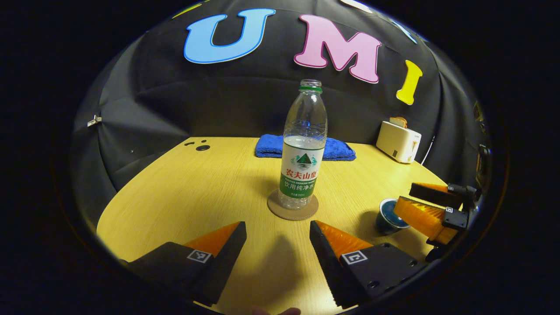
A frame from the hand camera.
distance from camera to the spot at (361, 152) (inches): 21
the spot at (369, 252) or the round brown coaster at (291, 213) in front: spot at (369, 252)
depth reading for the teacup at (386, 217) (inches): 6
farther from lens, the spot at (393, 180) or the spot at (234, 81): spot at (234, 81)
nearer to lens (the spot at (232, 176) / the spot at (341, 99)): spot at (232, 176)
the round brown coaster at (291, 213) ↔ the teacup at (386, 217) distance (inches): 6
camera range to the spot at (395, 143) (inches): 19
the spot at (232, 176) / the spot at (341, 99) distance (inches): 19
